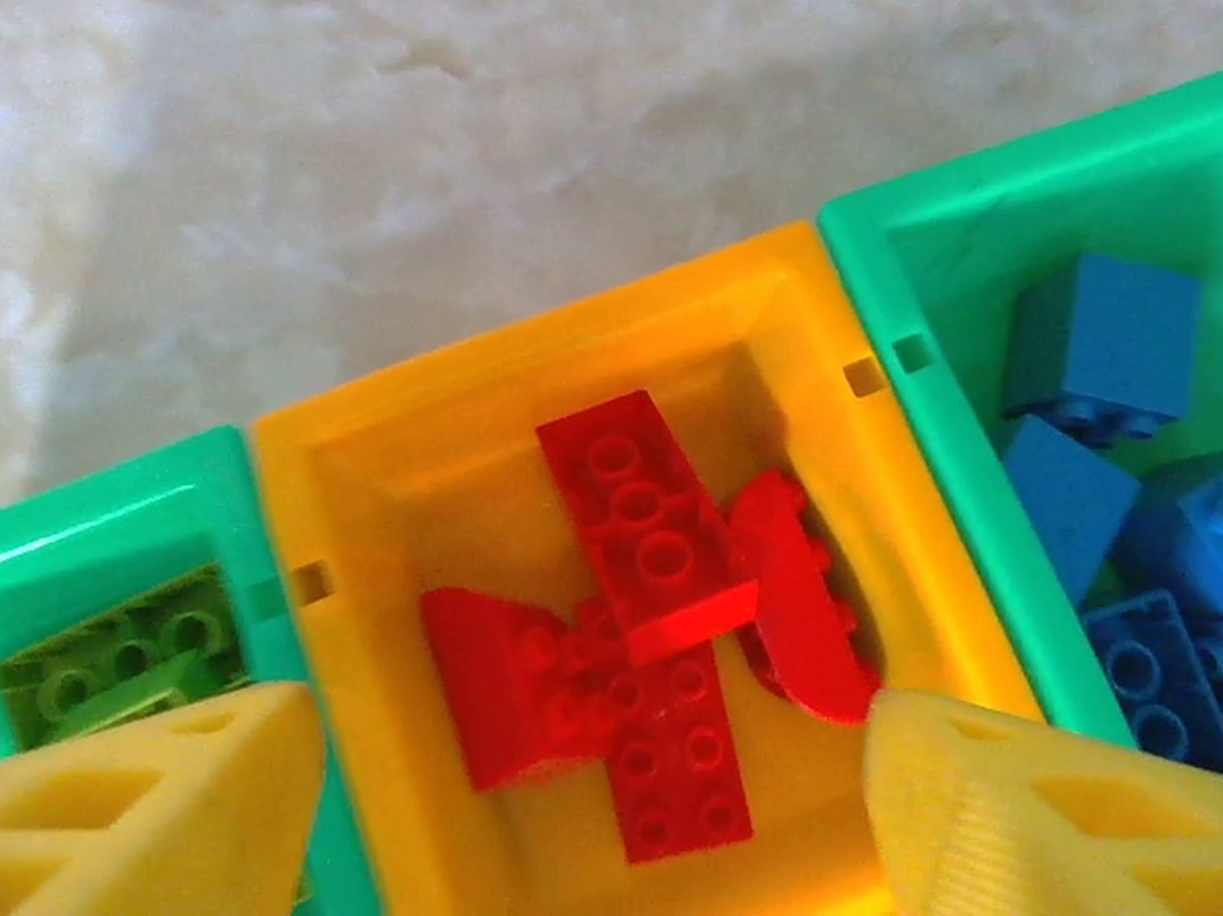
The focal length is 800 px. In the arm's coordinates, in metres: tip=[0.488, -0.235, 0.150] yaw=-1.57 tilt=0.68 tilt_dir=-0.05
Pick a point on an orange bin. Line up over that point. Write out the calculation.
Orange bin: pixel (559, 325)
Spot straight below the gripper: (574, 671)
Error right in the picture: about -0.005 m
Error up in the picture: about 0.068 m
Picture right, in the arm's axes = (cos(yaw), sin(yaw)) = (cos(-1.57), sin(-1.57)) = (0.001, -1.000)
Picture up, in the arm's axes = (-sin(yaw), cos(yaw)) = (1.000, 0.001)
Move = error right * picture right + error up * picture up = -0.005 * (0.001, -1.000) + 0.068 * (1.000, 0.001) = (0.068, 0.005) m
New position = tip + move = (0.488, -0.235) + (0.068, 0.005) = (0.556, -0.230) m
Distance to move = sqrt(0.068^2 + 0.005^2) = 0.068 m
Lined up before moving (within 0.02 m)? 0.068 >= 0.02, so no
